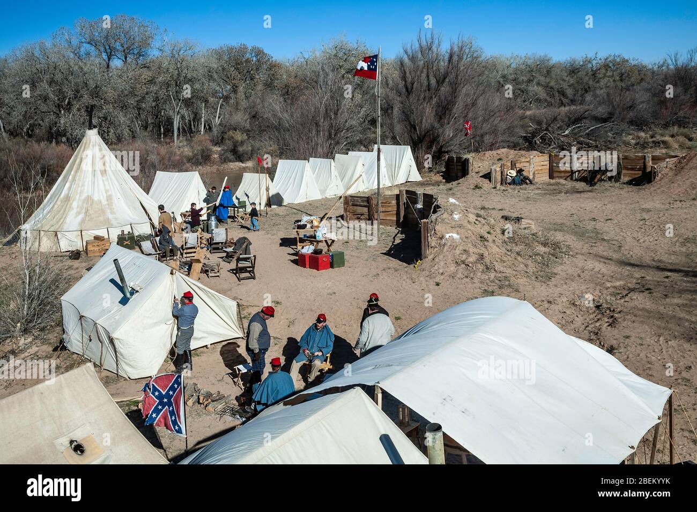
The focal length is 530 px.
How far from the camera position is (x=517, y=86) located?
57.1 metres

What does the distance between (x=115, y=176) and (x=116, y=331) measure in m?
11.3

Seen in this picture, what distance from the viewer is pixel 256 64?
61.1 meters

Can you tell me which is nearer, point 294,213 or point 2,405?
point 2,405

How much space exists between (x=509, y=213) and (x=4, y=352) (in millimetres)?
16984

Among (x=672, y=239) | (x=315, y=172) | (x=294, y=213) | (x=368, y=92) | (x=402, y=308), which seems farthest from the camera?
(x=368, y=92)

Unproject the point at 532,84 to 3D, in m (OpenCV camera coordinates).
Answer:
(19.69, -18.37, 56.56)

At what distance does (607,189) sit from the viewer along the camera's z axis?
24.0 meters

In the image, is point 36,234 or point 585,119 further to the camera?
point 585,119

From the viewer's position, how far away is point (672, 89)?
1560 inches

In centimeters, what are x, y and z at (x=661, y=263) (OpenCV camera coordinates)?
(837, 21, 1411)

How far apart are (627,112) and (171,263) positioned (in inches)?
1420

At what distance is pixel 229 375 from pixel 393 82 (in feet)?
122

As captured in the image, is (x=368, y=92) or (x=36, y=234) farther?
(x=368, y=92)

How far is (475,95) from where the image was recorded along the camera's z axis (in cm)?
3678

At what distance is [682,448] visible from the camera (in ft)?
22.9

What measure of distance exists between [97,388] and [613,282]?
1177 centimetres

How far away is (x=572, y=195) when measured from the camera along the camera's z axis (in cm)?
2361

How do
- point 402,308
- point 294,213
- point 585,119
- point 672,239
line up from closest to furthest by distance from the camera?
1. point 402,308
2. point 672,239
3. point 294,213
4. point 585,119

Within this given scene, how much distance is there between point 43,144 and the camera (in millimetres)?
35969

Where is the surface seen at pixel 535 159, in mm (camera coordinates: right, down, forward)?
(9571, -4915, 26938)

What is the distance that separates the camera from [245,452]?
4508 millimetres

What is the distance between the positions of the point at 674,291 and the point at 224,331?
1015 cm
